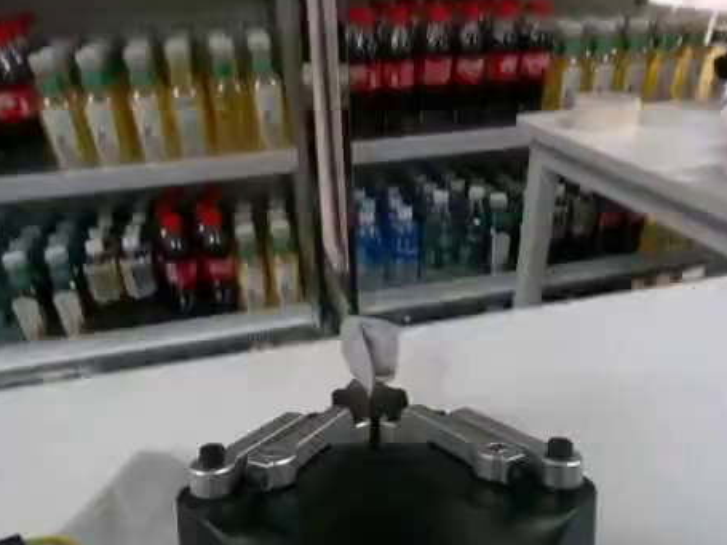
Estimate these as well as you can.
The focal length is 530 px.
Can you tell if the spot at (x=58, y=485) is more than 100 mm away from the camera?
Yes.
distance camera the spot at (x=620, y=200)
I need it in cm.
74.2 cm.
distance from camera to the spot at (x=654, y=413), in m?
0.263 m.
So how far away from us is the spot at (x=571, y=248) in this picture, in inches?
49.3 in.
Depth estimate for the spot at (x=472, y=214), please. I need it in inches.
45.8 in.
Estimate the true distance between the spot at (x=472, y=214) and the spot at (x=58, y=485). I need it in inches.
40.5 in.
